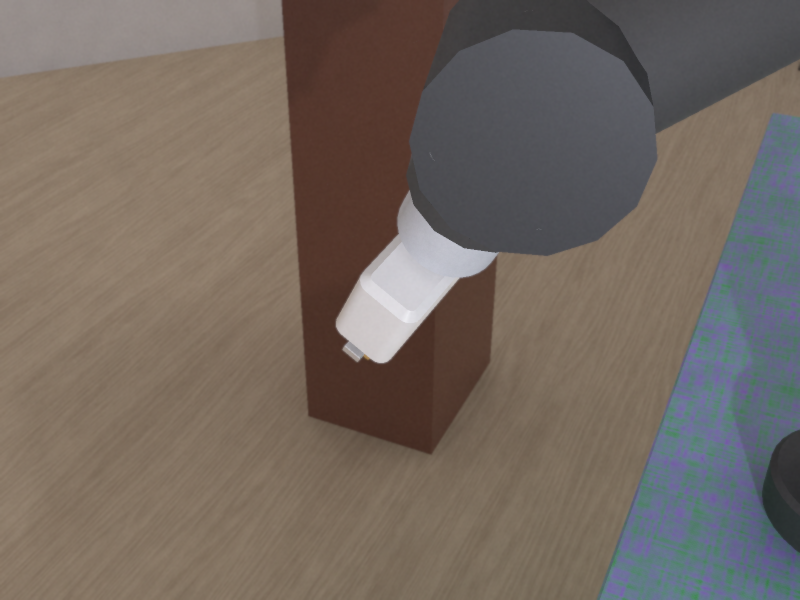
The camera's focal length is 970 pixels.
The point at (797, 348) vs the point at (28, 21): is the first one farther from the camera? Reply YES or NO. NO
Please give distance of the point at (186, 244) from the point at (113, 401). 0.61 m
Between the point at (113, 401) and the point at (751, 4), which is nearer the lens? The point at (751, 4)
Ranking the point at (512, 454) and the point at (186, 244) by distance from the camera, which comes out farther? The point at (186, 244)
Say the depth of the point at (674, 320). 2.13 m
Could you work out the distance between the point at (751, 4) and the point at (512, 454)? 1.45 m
